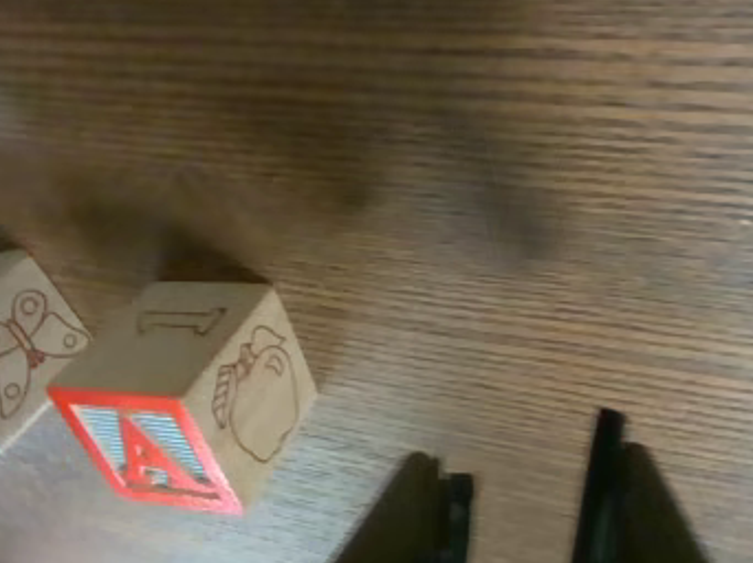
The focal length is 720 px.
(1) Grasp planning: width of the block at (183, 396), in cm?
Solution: Approximately 4.5 cm
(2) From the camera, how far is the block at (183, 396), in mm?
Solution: Approximately 114 mm
